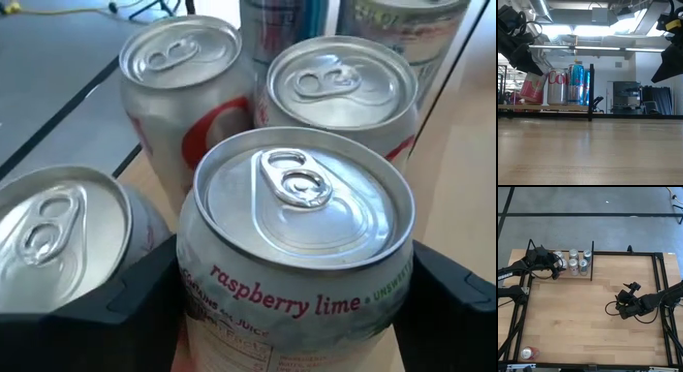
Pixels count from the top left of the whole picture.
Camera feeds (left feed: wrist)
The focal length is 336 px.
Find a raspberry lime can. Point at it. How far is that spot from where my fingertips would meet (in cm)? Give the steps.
Where the fingertips would meet: pixel (269, 248), depth ~ 11.0 cm
Raspberry lime can: pixel (296, 259), depth ~ 7.1 cm
Ahead = object depth - fingertip depth = 7.1 - 11.0 = -3.9 cm
Right of the fingertips ~ 0.2 cm
Down from the fingertips ~ -0.4 cm
Total distance = sqrt(ahead**2 + right**2 + down**2) = sqrt((-3.9)**2 + 0.2**2 + (-0.4)**2) = 3.9 cm
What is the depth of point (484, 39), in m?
0.39
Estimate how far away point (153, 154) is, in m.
0.17
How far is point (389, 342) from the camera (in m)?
0.08
